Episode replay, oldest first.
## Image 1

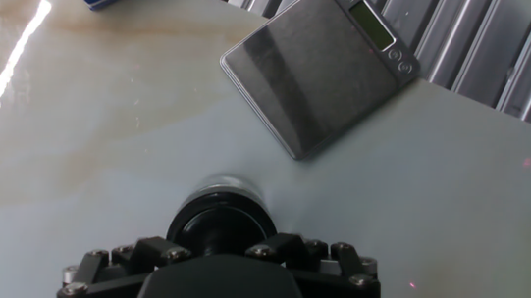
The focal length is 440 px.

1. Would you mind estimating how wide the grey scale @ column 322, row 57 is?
12.6 cm
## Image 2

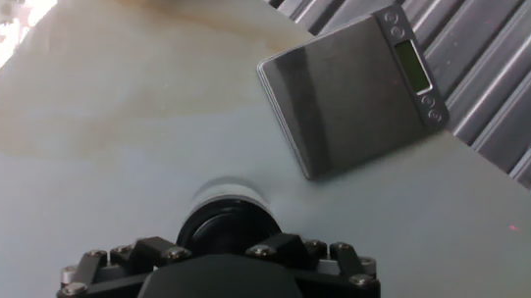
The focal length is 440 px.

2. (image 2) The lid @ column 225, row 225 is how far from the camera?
24.9 cm
